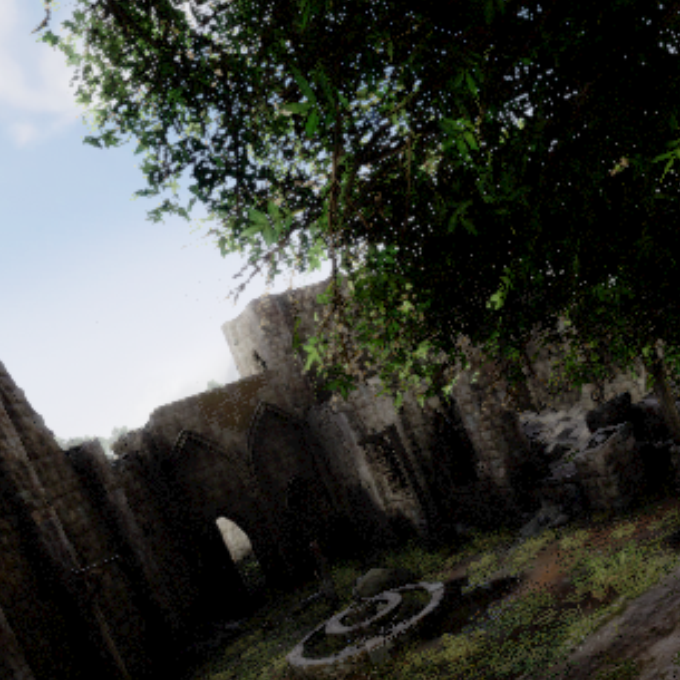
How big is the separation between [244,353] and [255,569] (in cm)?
1355

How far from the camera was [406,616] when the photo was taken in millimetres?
16840

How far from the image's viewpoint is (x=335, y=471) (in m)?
35.3

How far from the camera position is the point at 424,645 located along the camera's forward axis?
15110mm

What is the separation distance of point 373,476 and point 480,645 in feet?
59.3

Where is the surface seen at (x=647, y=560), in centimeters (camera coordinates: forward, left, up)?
(1374, -647, -462)

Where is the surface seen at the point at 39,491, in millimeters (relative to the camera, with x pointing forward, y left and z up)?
(23209, 8957, -4770)

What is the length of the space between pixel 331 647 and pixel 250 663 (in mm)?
5014

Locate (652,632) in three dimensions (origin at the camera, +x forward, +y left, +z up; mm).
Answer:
(10822, -5245, -4912)

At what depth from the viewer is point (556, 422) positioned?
33.0 m

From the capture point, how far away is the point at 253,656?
21541mm

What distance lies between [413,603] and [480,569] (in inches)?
89.8

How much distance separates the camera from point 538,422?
34.1m

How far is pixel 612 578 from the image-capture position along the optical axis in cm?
1335

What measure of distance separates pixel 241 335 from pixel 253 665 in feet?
73.1

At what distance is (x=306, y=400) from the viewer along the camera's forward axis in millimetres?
36728

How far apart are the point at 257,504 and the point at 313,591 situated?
7.21 meters

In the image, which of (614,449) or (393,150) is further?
(614,449)

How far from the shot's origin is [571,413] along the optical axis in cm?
3459
